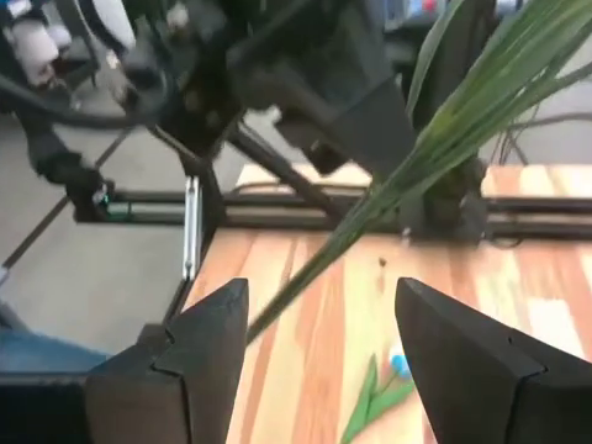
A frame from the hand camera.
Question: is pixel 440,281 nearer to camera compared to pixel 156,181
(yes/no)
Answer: yes

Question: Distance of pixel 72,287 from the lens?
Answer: 1743 millimeters

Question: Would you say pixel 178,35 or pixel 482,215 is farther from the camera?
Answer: pixel 482,215

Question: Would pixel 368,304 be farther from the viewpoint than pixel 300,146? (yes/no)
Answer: yes

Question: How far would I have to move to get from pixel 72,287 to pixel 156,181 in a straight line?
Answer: 810 millimeters

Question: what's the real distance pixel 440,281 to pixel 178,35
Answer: 474 millimeters

